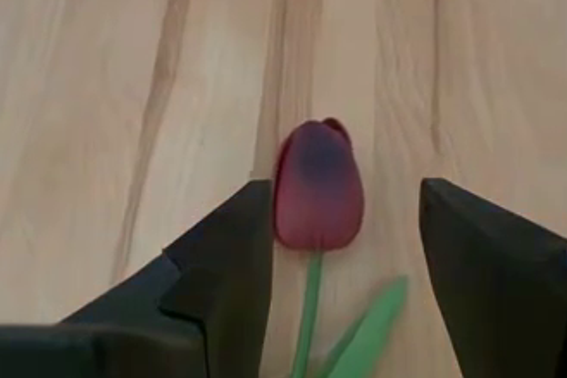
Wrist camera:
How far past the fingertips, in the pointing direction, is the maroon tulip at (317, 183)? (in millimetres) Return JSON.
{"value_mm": 72}
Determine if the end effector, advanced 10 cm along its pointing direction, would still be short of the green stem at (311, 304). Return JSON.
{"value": false}
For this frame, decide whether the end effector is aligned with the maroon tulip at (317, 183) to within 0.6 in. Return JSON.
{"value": false}
